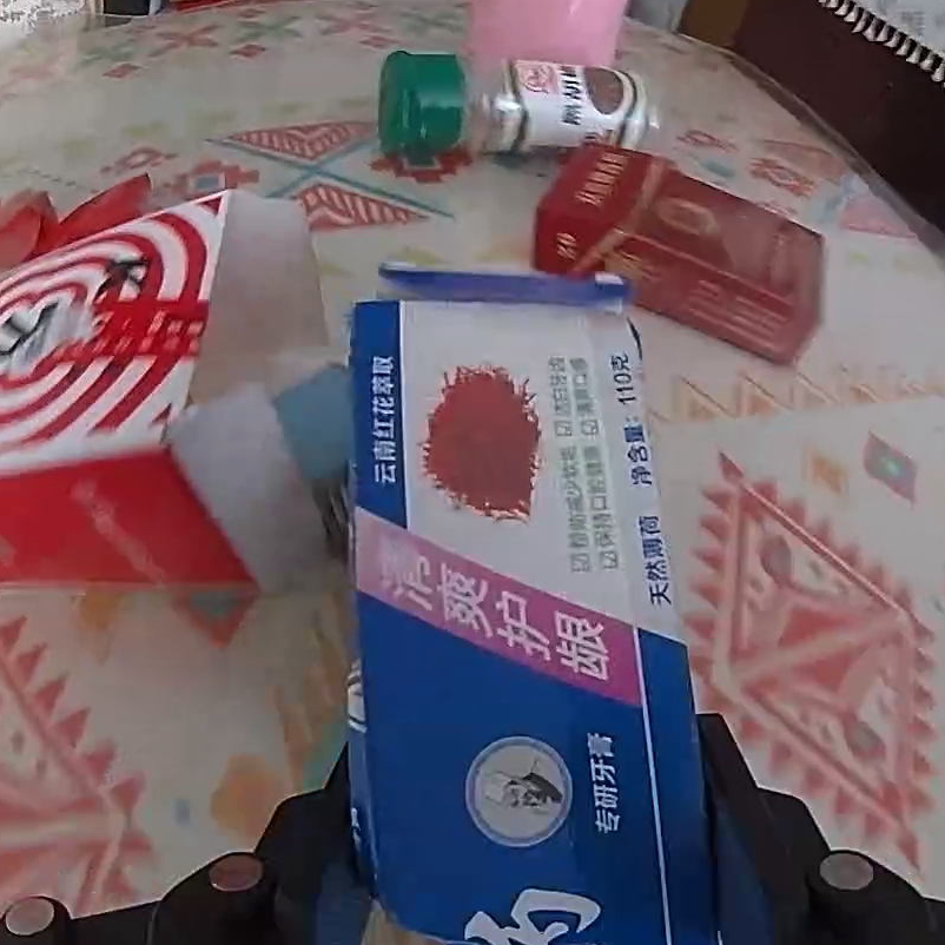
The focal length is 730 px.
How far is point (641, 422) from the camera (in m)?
0.110
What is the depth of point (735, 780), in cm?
9.7
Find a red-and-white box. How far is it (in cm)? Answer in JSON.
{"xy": [79, 423], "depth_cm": 9.3}
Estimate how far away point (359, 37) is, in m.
0.307
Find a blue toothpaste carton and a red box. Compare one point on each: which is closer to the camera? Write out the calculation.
Blue toothpaste carton: pixel (524, 748), depth ≈ 9.2 cm
Red box: pixel (708, 259), depth ≈ 19.8 cm
Compare the depths: 9.2 < 19.8
Closer: blue toothpaste carton
